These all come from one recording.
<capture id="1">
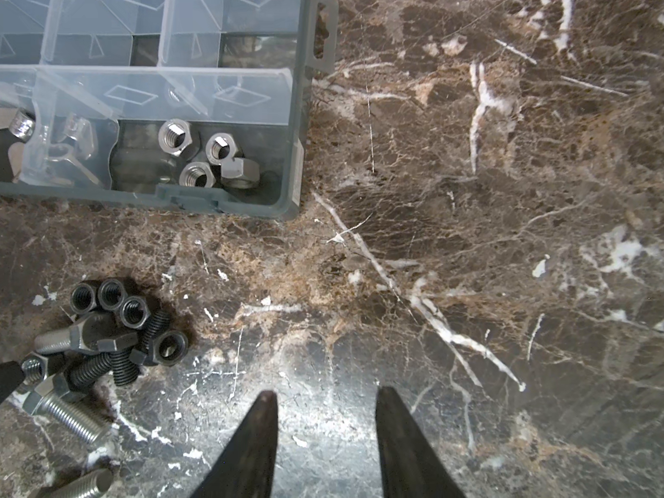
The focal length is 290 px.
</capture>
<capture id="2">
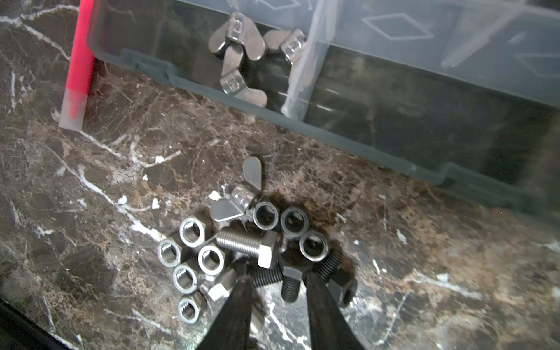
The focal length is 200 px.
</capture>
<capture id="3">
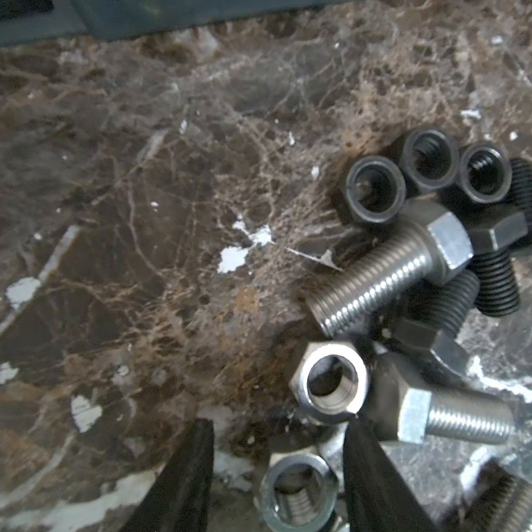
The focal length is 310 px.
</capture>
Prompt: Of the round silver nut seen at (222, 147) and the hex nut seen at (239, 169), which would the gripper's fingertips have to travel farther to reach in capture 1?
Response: round silver nut

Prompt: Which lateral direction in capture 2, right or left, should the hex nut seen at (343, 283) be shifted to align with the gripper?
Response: left

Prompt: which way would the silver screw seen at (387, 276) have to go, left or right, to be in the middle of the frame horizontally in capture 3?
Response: left

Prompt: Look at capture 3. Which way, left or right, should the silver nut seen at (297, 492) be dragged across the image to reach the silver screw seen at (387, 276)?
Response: right

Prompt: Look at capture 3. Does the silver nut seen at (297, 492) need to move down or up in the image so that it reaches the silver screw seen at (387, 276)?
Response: up

